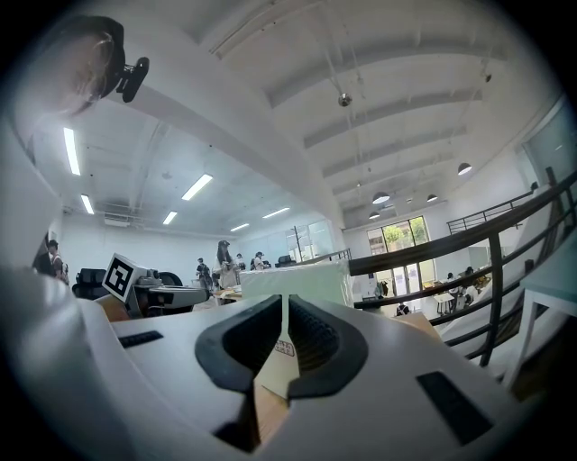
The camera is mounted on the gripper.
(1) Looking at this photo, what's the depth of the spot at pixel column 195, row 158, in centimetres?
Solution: The depth is 272.5 centimetres.
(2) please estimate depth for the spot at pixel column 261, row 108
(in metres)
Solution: About 1.769 metres from the camera.
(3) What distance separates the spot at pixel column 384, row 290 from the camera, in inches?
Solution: 251.6 inches.
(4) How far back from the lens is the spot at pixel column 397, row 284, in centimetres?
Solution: Somewhere near 615.9 centimetres.
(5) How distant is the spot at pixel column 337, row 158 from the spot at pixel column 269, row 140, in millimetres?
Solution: Close to 3086 millimetres.
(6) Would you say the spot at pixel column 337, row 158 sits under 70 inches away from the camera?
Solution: No
